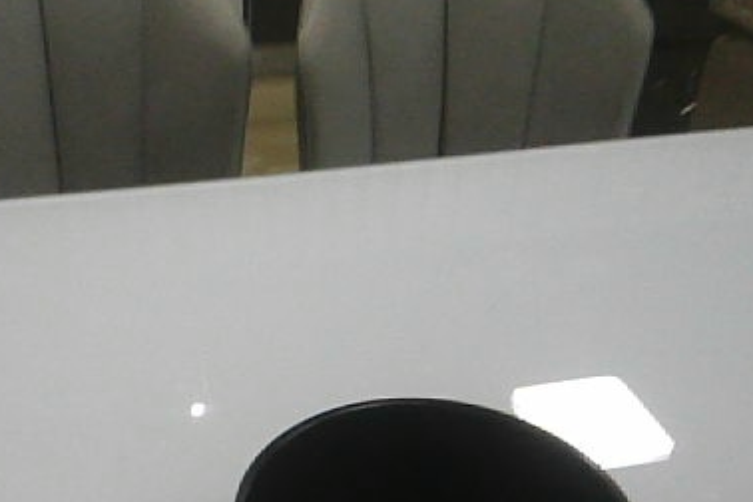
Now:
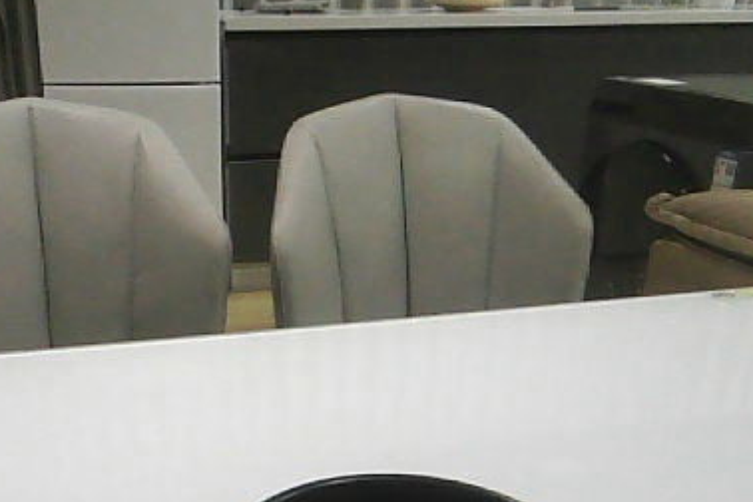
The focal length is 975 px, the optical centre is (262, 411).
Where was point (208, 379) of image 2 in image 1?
[224, 235]
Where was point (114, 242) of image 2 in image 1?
[123, 48]
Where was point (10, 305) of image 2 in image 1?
[13, 120]
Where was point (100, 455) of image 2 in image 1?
[110, 331]
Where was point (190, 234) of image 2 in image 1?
[206, 39]
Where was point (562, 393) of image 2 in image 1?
[607, 255]
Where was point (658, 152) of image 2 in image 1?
out of view
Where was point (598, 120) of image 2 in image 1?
out of view
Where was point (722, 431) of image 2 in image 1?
out of view
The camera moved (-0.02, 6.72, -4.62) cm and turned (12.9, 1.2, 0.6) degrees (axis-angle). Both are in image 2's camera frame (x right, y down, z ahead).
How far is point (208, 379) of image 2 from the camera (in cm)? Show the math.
Match in image 1: (224, 235)
Lens distortion: small
Without the rotation = (224, 235) rotated by (-12.9, -1.2, -0.6) degrees = (203, 457)
Shift in y = 457 - 379 = 78 px
Pixels from centre = 457 - 411 = 46 px
Depth = (focal length × move down - pixels from centre × move ahead) / shift = (975 × 6.72 - 46 × (-4.62)) / 78 = (6552 - (-212.52)) / 78 = 6764.52 / 78 = 86.7 cm
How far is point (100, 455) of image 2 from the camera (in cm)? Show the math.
Match in image 1: (110, 331)
Lens distortion: small
Without the rotation = (110, 331) rotated by (-12.9, -1.2, -0.6) degrees = (88, 554)
Shift in y = 554 - 455 = 99 px
Pixels from centre = 554 - 411 = 143 px
Depth = (focal length × move down - pixels from centre × move ahead) / shift = (975 × 6.72 - 143 × (-4.62)) / 99 = (6552 - (-660.66)) / 99 = 7212.66 / 99 = 72.9 cm
